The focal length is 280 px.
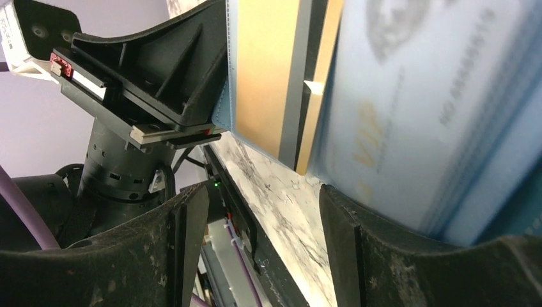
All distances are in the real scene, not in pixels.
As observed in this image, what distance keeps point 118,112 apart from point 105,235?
0.347ft

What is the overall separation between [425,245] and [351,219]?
0.028 metres

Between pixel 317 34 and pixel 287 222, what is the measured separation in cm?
15.7

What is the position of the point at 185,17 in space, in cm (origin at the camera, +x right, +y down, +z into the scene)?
(-4.9, -7.8, 15.6)

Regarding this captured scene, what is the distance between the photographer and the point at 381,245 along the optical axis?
0.067 meters

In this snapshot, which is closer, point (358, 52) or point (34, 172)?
point (358, 52)

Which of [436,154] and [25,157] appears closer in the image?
[436,154]

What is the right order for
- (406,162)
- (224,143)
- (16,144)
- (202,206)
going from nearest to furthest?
1. (406,162)
2. (202,206)
3. (224,143)
4. (16,144)

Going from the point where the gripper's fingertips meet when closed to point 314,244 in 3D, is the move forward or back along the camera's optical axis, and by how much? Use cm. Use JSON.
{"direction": "forward", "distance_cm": 4.3}

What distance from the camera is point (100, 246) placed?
0.225 ft

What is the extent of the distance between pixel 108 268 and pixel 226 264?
701 millimetres

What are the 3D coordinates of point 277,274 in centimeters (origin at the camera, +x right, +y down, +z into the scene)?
(0.6, 13.2, 30.5)

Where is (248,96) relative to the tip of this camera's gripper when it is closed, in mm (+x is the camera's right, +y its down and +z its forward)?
(-8, -50, 1)

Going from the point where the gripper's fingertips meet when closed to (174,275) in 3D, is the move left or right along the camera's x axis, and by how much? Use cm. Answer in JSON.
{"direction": "left", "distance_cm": 3.1}

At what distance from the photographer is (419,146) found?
0.091 m

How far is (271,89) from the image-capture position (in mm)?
137

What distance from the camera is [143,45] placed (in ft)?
0.558

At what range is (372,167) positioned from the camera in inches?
4.51

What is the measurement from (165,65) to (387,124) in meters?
0.133

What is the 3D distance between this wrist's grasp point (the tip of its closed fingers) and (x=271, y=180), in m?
0.085

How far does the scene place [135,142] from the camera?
0.147 meters

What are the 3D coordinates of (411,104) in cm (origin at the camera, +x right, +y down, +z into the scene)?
(4.5, -1.6, 9.0)

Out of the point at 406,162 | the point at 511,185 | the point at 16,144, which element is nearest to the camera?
the point at 511,185

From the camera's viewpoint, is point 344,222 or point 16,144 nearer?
point 344,222

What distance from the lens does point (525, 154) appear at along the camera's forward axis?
2.56 inches

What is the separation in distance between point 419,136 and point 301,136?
5.7cm

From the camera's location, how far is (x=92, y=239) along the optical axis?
7.9 cm
